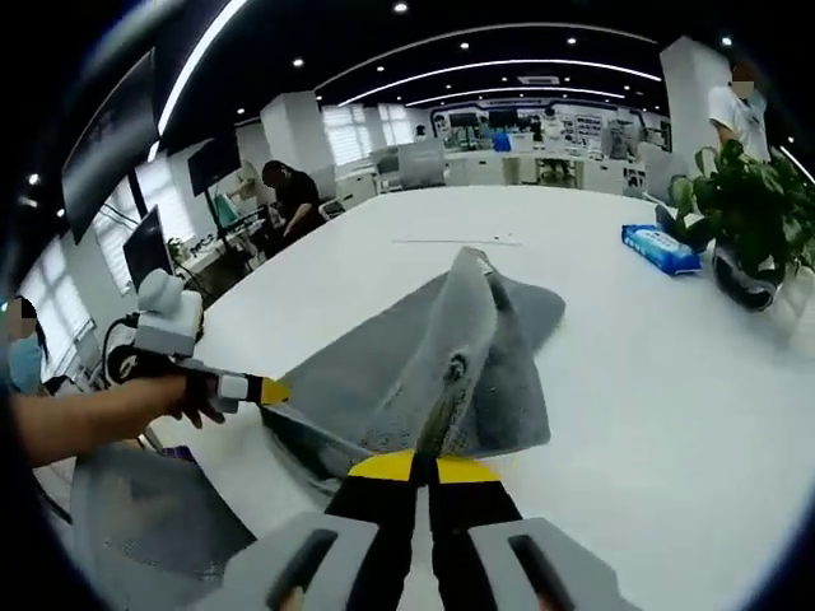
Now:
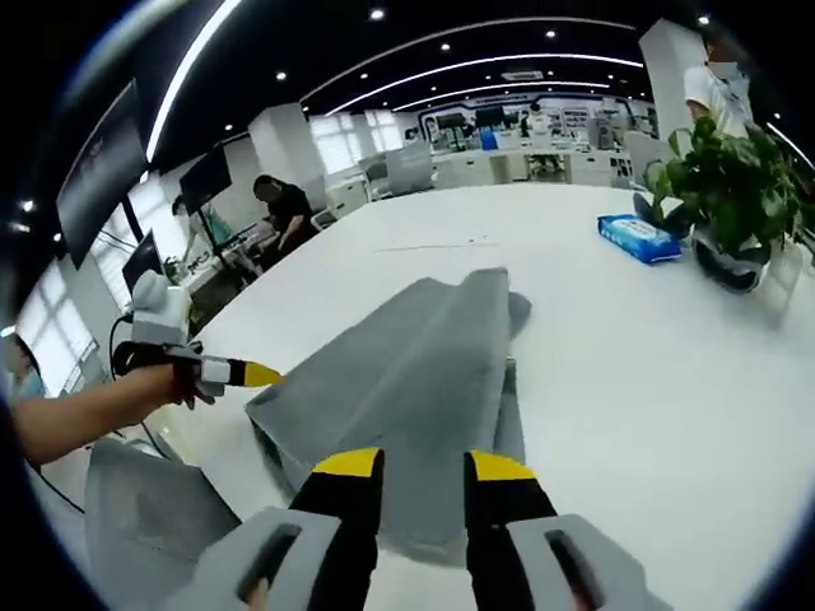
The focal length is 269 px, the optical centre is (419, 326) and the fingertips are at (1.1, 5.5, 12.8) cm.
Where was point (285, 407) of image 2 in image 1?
[296, 403]
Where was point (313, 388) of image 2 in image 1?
[329, 387]
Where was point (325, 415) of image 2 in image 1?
[341, 411]
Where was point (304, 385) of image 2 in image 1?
[318, 378]
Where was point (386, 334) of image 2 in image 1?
[408, 327]
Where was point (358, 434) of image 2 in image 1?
[379, 433]
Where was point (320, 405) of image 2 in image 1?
[336, 400]
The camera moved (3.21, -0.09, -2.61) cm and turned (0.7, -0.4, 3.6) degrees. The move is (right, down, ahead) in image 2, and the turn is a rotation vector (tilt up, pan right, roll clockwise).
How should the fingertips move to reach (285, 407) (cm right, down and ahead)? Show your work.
Same point in image 1: (296, 403)
Lens distortion: too large to triangulate
Estimated depth ~ 27.2 cm
Right of the camera ~ -15.3 cm
Down from the camera ~ 9.4 cm
From the fingertips = (right, down, depth) - fingertips = (-15.3, 9.4, 27.2) - (1.1, 5.5, 12.8) = (-16.4, 3.9, 14.4) cm
If I closed now, would that point be between the fingertips? no
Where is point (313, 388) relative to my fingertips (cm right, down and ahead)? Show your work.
Same point in image 1: (329, 387)
Lens distortion: too large to triangulate
Estimated depth ~ 29.4 cm
Right of the camera ~ -12.4 cm
Down from the camera ~ 7.3 cm
From the fingertips = (right, down, depth) - fingertips = (-12.4, 7.3, 29.4) - (1.1, 5.5, 12.8) = (-13.5, 1.8, 16.6) cm
If I closed now, would that point be between the fingertips? no
